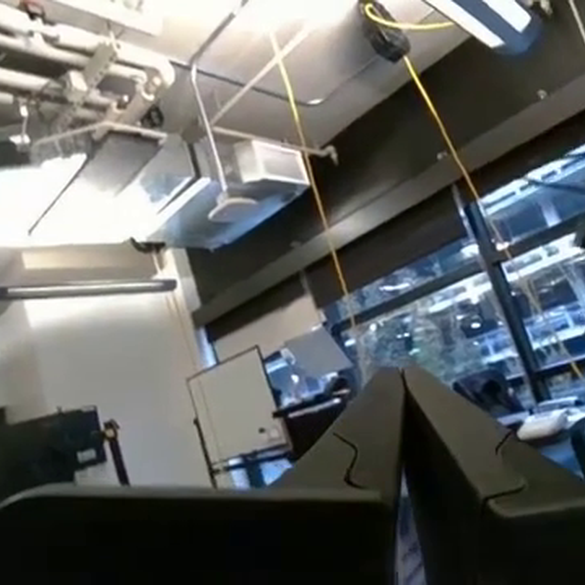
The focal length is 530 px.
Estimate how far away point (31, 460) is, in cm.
255.5
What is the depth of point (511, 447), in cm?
6.9
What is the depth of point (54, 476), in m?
2.593
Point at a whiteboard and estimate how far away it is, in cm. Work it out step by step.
Position in the image: (229, 390)
Endpoints: (222, 362), (247, 451)
Size in pixels = sqrt((247 - 222)**2 + (451 - 362)**2) = 92 px
True size ~ 77.2 cm
Depth = focal length * true size / size in pixels = 530 * 77.2 / 92 = 444.7 cm
